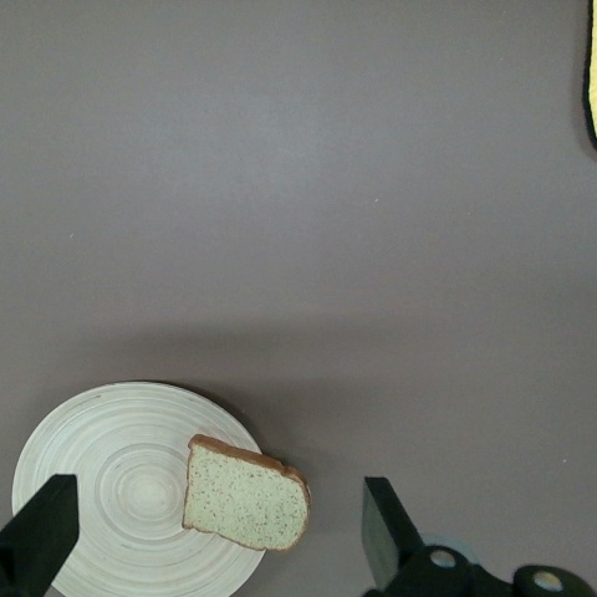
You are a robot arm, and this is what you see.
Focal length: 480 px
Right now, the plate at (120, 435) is 42.9 centimetres from the gripper tips.
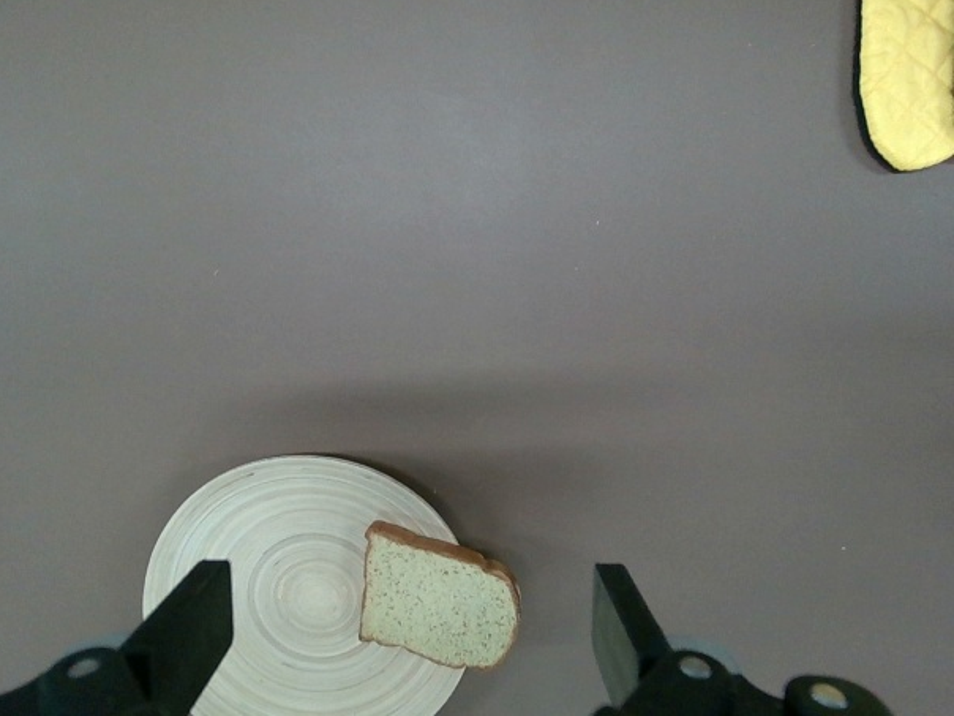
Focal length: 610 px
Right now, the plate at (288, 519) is 43.0 centimetres from the gripper tips.
